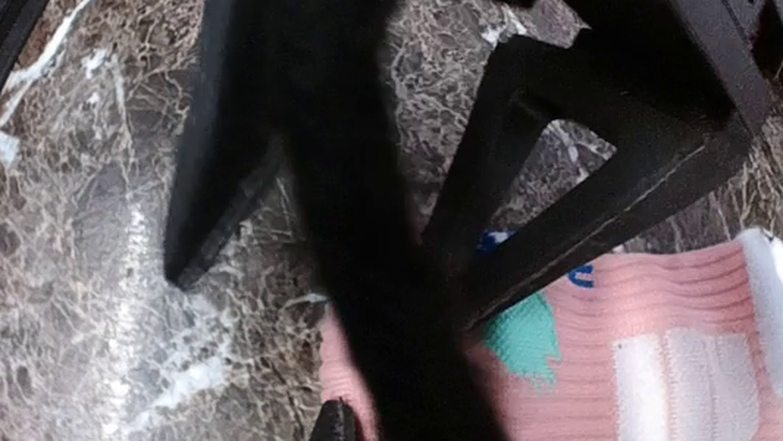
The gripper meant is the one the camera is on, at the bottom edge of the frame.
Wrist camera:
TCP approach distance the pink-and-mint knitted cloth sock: 13 millimeters.
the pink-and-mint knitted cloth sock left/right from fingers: Right 81 millimeters.
